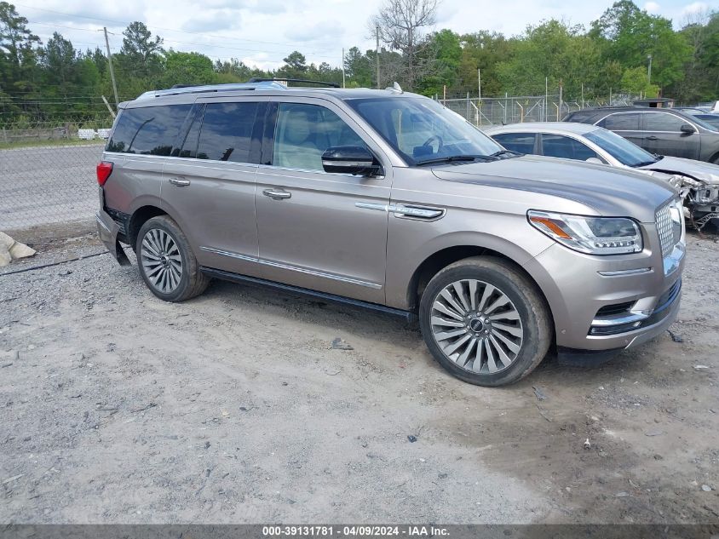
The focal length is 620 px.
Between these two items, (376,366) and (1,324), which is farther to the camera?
(1,324)

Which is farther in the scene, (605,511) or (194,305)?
(194,305)

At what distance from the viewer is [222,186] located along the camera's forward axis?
5.45m

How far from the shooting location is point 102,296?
21.5 ft

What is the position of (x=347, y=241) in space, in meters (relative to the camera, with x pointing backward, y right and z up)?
(-4.72, -0.09, 0.21)

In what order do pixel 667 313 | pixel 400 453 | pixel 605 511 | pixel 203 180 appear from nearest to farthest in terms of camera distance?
pixel 605 511
pixel 400 453
pixel 667 313
pixel 203 180

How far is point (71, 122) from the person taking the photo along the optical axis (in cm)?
3714

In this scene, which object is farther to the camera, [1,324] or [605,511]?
[1,324]

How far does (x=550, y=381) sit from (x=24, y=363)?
4060mm

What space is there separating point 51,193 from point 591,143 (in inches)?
459

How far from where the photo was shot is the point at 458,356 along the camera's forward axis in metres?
4.39

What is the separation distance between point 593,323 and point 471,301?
0.79 m

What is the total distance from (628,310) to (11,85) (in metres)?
53.2

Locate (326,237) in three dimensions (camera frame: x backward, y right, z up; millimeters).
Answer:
(-4840, -254, 245)

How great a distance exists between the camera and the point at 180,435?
383 centimetres

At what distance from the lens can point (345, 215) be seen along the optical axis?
470 centimetres

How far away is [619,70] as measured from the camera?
6073 cm

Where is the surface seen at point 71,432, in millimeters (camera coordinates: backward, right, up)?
(-3894, -1798, -1020)

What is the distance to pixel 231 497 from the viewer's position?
127 inches

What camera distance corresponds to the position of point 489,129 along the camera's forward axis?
9413mm

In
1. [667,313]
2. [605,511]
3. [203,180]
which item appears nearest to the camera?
[605,511]

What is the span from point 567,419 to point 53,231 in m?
8.34

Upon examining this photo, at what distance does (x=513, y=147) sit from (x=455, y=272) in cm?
509
